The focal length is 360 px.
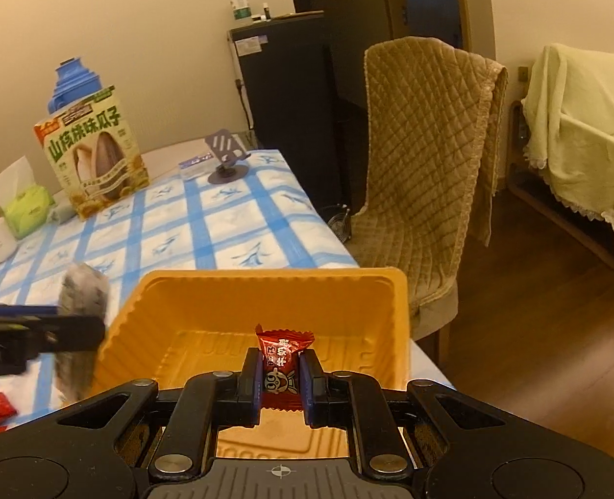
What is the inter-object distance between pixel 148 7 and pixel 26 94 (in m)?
0.601

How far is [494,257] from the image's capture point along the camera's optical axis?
152.2 cm

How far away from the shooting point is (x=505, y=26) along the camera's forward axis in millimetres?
1429

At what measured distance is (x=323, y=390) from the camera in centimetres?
9.2

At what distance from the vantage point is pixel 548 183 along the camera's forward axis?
1550 millimetres

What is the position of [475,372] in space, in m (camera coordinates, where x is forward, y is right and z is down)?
(1.092, 0.570, 0.400)

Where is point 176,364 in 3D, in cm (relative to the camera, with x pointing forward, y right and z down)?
(35.2, -13.5, 11.9)

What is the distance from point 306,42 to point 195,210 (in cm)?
73.1

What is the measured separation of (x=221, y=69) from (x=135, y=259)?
1.031 meters

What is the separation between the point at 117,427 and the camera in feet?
0.200

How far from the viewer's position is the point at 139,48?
113.2 cm

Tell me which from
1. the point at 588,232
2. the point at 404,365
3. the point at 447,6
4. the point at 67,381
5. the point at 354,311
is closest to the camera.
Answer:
the point at 67,381

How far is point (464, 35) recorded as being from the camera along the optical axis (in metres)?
1.675

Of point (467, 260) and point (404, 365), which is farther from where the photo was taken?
point (467, 260)

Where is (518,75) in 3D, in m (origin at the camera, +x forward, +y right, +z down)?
(1.584, 1.155, -0.948)

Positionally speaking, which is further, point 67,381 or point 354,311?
point 354,311

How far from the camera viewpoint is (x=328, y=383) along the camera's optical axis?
9.6 cm

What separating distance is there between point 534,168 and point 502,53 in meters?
0.620

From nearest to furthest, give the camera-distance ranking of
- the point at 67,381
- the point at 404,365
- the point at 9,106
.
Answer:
the point at 67,381, the point at 404,365, the point at 9,106

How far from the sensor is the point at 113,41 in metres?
1.086

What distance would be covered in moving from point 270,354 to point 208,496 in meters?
0.076

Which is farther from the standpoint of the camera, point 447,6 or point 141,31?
point 447,6

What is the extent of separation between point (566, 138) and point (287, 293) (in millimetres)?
1717
